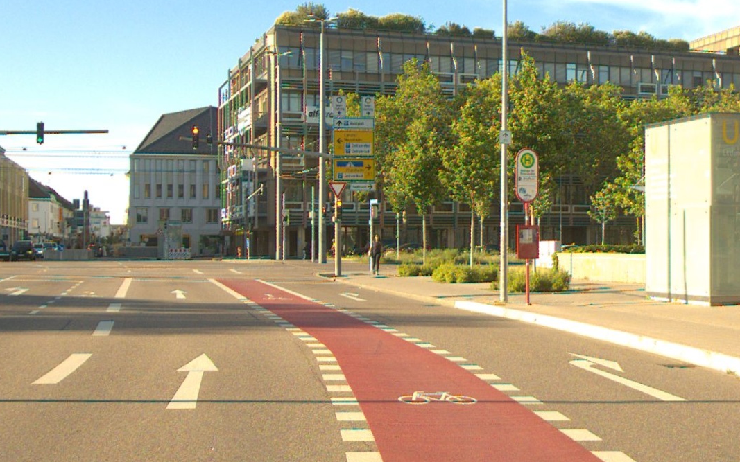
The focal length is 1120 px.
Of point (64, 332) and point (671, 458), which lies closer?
point (671, 458)

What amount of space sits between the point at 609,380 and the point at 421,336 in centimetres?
613

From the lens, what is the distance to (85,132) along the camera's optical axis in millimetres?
47273

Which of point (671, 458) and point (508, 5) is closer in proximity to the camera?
point (671, 458)

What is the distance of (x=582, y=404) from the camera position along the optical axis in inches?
420

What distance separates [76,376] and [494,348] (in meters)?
6.41

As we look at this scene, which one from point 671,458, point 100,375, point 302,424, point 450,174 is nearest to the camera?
point 671,458

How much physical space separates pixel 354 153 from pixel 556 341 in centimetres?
3433

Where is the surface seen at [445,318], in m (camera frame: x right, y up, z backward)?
(1.55, -1.71, -22.81)

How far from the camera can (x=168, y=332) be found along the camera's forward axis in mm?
18650

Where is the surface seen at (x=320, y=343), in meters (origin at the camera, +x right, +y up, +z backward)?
(-0.73, -1.60, -16.83)

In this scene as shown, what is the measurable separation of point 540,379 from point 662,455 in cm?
450

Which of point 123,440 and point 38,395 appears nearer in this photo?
point 123,440

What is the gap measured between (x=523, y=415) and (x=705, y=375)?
4144 millimetres

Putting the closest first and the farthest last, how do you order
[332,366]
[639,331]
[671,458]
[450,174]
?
[671,458] < [332,366] < [639,331] < [450,174]

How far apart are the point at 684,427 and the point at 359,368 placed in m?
4.97

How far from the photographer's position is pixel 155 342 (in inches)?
658

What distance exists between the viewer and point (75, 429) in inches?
356

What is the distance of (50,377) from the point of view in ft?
40.8

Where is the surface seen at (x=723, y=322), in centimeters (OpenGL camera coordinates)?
(650, -161, -2019)

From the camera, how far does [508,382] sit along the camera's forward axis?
40.3ft

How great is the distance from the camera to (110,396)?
35.7ft

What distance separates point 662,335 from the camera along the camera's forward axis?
16.6 meters
